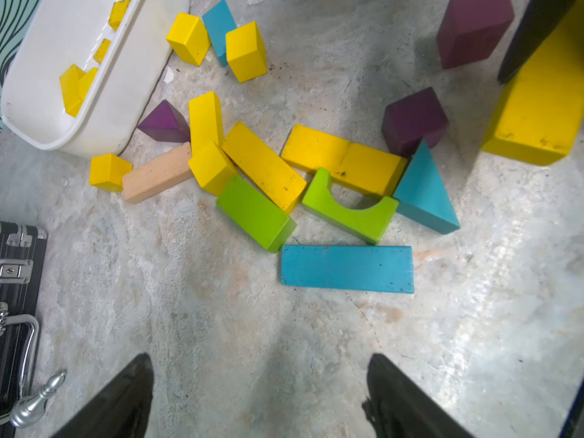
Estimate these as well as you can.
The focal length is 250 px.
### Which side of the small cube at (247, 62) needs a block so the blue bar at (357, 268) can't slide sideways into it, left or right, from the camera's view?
right

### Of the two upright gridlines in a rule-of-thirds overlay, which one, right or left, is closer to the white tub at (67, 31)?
left

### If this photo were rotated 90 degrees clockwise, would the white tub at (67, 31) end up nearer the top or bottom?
top

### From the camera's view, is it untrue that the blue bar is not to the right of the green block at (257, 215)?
yes

